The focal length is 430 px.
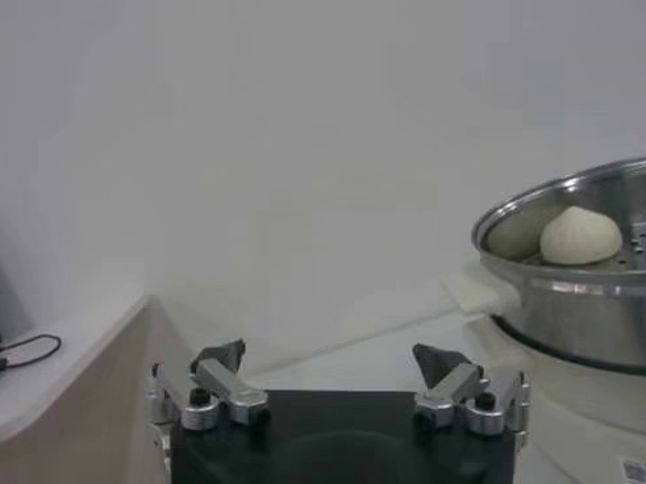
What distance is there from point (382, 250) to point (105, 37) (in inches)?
21.19

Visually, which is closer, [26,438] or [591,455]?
[591,455]

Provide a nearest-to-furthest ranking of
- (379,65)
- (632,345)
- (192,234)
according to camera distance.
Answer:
1. (632,345)
2. (379,65)
3. (192,234)

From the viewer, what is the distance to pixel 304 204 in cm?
70.2

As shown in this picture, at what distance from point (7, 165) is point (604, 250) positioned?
83.9cm

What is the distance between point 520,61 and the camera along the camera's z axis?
65.3 centimetres

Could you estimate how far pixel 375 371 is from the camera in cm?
65.1

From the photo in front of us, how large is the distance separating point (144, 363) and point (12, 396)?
31.0cm

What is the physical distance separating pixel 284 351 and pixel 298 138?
36.4 centimetres

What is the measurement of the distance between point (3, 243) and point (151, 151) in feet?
0.998

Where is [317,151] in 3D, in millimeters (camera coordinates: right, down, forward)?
(-9, -142, 683)

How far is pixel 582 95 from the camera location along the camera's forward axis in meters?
0.663

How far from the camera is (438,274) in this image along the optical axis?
73.1cm

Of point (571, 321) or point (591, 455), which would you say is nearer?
point (571, 321)

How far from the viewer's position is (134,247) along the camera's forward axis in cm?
71.2

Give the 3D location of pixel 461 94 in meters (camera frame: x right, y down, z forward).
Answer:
(0.211, -0.226, 0.665)

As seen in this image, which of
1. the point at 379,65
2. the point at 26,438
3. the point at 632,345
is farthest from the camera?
the point at 26,438

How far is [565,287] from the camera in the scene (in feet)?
0.970

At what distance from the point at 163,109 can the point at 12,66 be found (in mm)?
237

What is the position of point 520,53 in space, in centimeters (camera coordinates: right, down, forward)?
(29.5, -28.2, 65.0)

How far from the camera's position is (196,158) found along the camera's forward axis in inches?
26.85

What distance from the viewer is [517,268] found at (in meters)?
0.329

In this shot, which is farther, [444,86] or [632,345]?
[444,86]
